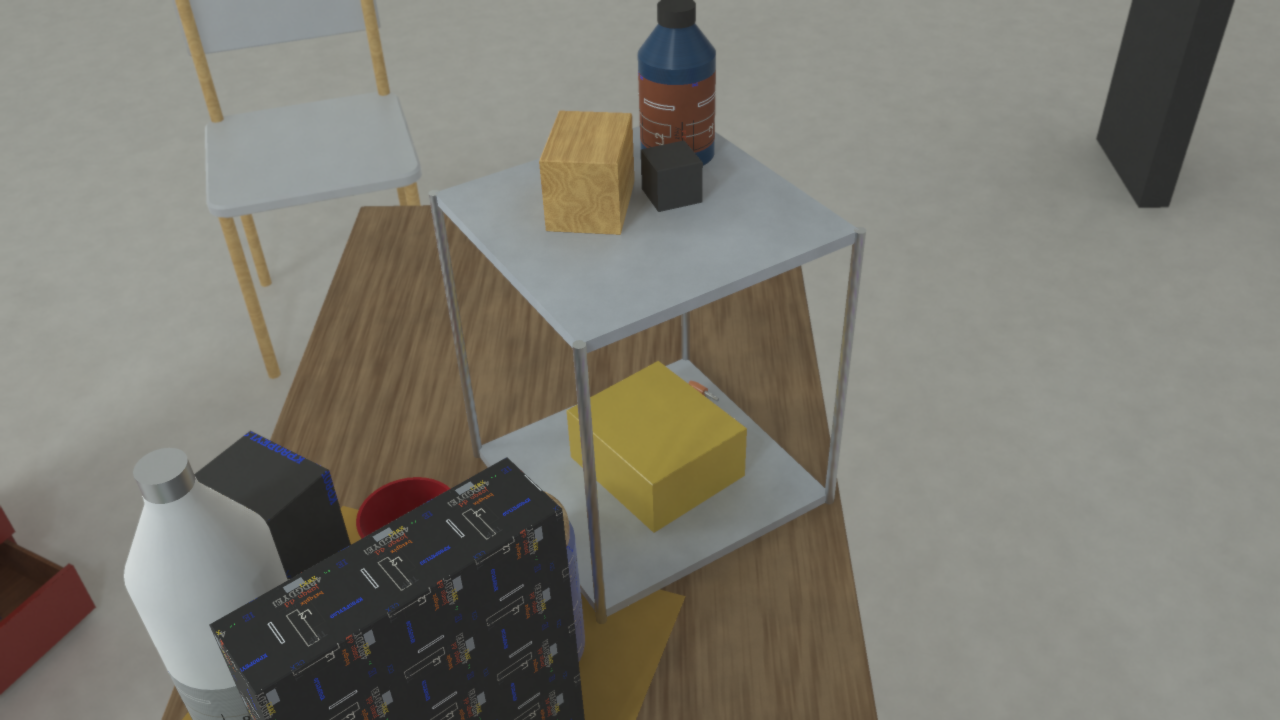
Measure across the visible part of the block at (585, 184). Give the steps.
Real size ≈ 9.5 cm
Edges: (584, 232), (589, 112)
Size in the image = √((589 - 584)² + (232 - 112)²) = 120 px
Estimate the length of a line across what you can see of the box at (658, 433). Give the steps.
Real size ≈ 13.8 cm
Edges: (624, 379), (701, 502)
Size in the image = √((701 - 624)² + (502 - 379)²) = 145 px
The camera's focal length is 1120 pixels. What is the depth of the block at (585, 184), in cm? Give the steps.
Depth = focal length · real size / size in the image = 1120 · 9.5 / 120 = 88.7 cm
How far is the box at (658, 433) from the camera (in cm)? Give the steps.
Depth = focal length · real size / size in the image = 1120 · 13.8 / 145 = 106.6 cm
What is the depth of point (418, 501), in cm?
95.9
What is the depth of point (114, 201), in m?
3.178
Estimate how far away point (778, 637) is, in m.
0.913
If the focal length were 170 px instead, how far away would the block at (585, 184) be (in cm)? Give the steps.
Depth = focal length · real size / size in the image = 170 · 9.5 / 120 = 13.5 cm
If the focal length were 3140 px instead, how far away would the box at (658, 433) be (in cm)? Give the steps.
Depth = focal length · real size / size in the image = 3140 · 13.8 / 145 = 298.8 cm
